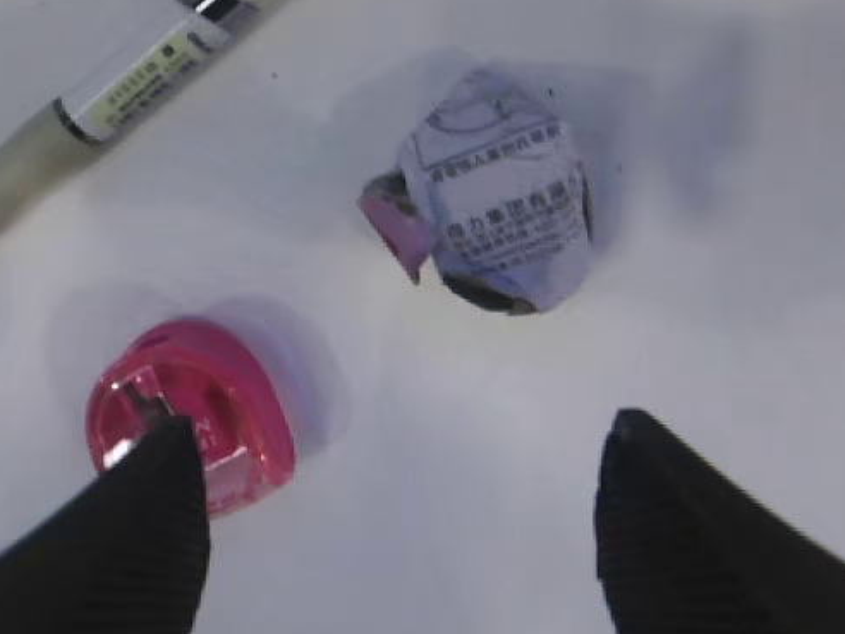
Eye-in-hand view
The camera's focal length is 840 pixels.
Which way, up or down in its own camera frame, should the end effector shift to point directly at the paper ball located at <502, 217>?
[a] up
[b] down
[a] up
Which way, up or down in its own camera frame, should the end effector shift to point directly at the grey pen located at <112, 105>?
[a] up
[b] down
[a] up
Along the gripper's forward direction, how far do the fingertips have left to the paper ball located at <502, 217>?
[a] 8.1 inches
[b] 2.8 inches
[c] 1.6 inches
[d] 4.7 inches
[c] 1.6 inches
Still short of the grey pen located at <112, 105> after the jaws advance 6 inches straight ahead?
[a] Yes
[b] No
[b] No
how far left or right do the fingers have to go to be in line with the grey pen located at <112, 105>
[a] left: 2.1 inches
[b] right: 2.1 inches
[a] left: 2.1 inches
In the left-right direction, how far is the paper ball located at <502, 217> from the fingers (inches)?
Right: 0.8 inches.
